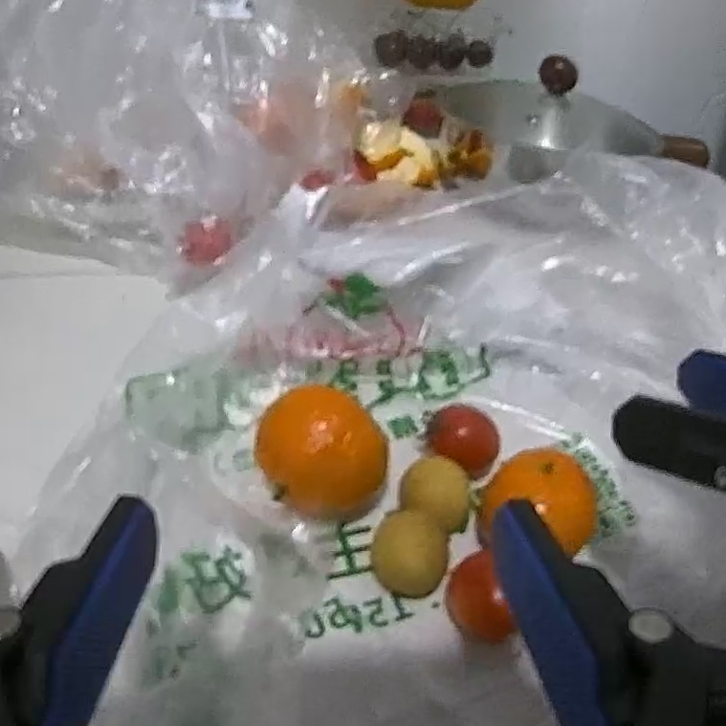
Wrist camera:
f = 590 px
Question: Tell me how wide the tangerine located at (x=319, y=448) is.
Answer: 39 mm

